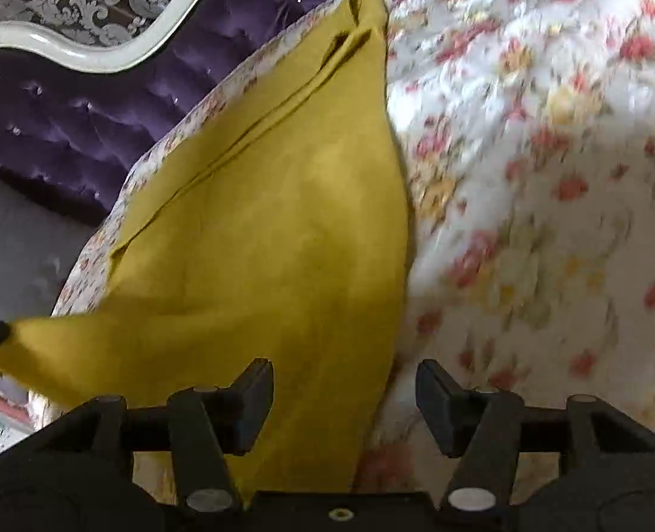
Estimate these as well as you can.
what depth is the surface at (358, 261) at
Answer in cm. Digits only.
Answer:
20.3
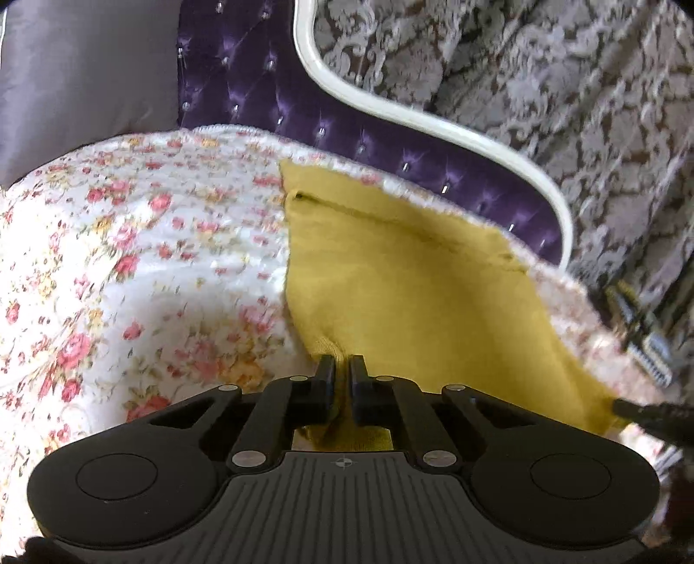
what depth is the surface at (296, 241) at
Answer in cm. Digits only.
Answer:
29.9
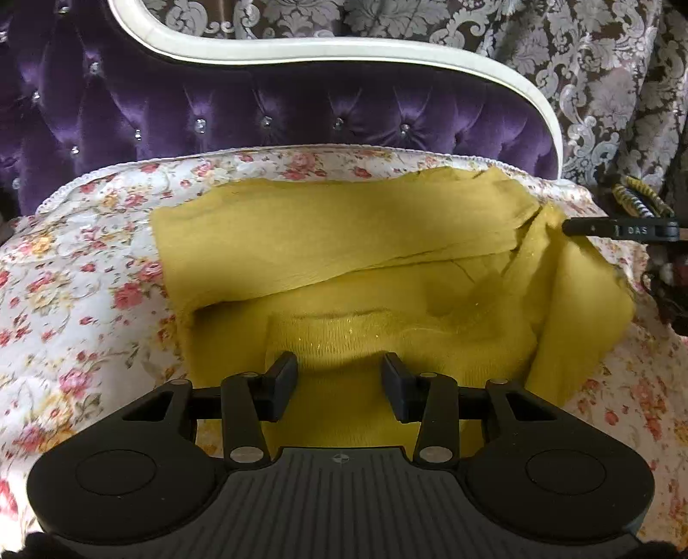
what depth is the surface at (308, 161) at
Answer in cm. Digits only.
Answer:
34.4
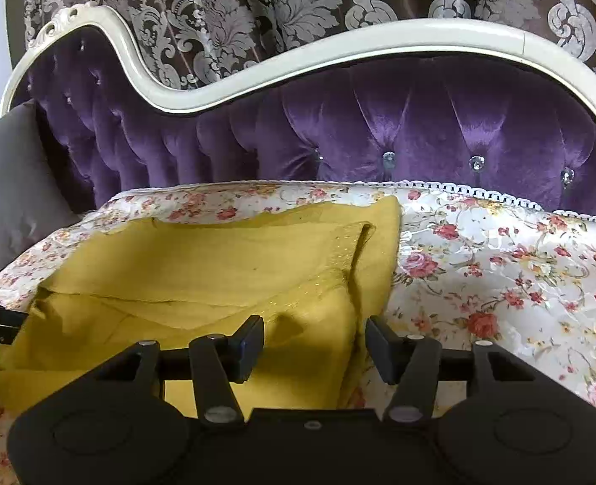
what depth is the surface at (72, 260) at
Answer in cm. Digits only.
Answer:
34.2
